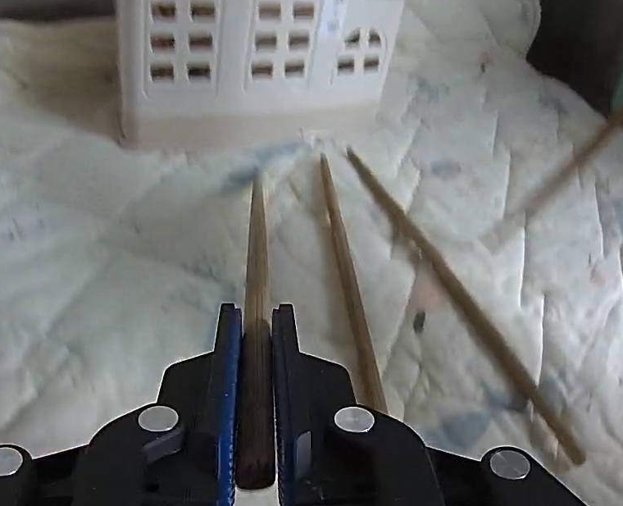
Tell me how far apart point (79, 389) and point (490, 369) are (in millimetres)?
178

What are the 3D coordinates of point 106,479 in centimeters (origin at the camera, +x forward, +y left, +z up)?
(6.5, 2.9, -3.4)

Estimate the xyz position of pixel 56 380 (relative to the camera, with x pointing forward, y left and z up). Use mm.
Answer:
(180, 100, -54)

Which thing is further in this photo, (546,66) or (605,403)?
(546,66)

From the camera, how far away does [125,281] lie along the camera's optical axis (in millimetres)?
224

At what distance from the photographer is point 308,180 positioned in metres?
0.306

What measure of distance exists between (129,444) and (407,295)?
0.192m

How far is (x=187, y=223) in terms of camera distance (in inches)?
10.28

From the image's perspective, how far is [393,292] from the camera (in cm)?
25.0

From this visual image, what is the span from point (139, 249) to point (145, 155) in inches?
3.36

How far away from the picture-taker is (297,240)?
26.6 cm

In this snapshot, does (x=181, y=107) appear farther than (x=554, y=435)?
Yes

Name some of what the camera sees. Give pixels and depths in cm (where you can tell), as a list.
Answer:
- white utensil holder (254, 47): 28.1 cm
- chopstick (257, 252)

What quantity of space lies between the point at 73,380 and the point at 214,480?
134 mm

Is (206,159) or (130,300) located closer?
(130,300)

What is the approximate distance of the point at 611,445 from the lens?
19.6cm

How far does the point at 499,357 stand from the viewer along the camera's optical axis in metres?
0.226

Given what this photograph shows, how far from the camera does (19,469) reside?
0.064 meters
